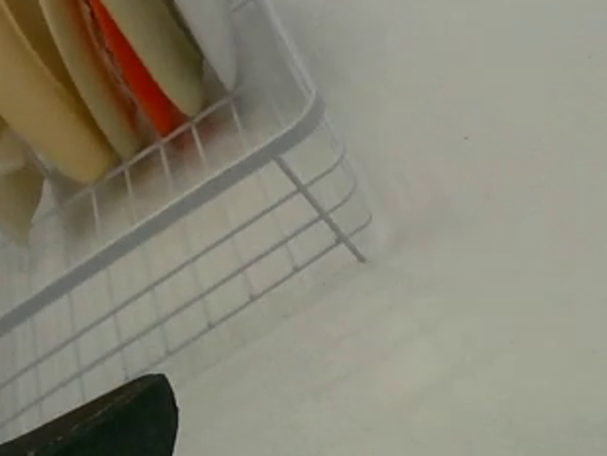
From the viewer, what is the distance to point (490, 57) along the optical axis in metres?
0.496

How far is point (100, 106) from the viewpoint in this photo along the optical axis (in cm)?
54.7

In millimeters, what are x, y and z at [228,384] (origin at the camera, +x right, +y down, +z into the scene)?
(-42, 90, 447)

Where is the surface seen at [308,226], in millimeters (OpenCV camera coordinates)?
(4, -1, 461)

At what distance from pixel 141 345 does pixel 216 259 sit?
71mm

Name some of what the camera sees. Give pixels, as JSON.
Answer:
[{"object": "rack", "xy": [185, 237]}]

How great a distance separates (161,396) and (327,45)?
480mm

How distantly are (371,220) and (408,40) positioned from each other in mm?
157

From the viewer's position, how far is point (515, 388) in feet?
1.151

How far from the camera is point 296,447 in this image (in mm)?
396

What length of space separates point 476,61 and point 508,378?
23.2cm

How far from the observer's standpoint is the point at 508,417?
1.129 ft

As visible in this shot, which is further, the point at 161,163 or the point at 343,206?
the point at 161,163

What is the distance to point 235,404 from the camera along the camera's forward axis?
43.4 cm

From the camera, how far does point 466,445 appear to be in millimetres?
347

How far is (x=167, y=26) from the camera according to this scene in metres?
0.518

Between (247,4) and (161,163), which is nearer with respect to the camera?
(161,163)

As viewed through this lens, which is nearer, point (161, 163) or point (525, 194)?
point (525, 194)
